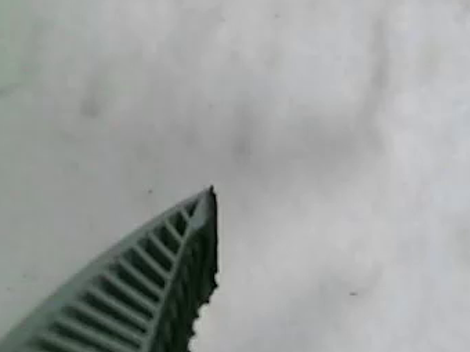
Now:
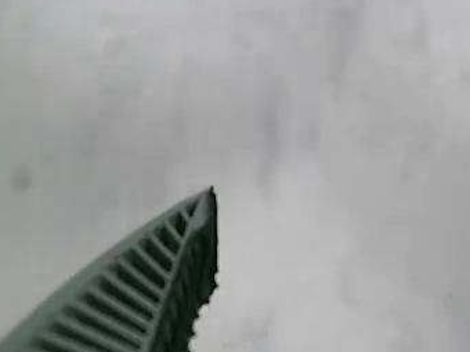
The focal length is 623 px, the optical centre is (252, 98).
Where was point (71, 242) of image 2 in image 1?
[142, 177]
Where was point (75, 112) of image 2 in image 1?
[148, 31]
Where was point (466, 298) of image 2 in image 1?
out of view
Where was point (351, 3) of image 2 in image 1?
out of view
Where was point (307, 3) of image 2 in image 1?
out of view
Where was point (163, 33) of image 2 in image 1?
out of view
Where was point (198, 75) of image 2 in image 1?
out of view
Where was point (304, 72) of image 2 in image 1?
out of view
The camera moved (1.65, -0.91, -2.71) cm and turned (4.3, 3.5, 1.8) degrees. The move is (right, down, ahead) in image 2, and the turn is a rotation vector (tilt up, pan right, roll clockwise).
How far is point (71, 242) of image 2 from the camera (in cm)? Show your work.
In image 1: (142, 177)
Lens distortion: small
With the camera's turn undone = (142, 177) rotated by (-4.3, -3.5, -1.8) degrees = (104, 231)
Disparity in x = 104 - 71 = 33 px
Pixels from centre = 104 - 252 = -148 px
Depth = (focal length * move right - pixels from centre * move ahead) / disparity = (623 * 1.65 - (-148) * (-2.71)) / 33 = (1027.95 - 401.08) / 33 = 626.87 / 33 = 19.0 cm
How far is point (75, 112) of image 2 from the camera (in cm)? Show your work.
In image 1: (148, 31)
Lens distortion: small
With the camera's turn undone = (148, 31) rotated by (-4.3, -3.5, -1.8) degrees = (108, 81)
Disparity in x = 108 - 75 = 33 px
Pixels from centre = 108 - 252 = -144 px
Depth = (focal length * move right - pixels from centre * move ahead) / disparity = (623 * 1.65 - (-144) * (-2.71)) / 33 = (1027.95 - 390.24) / 33 = 637.71 / 33 = 19.3 cm
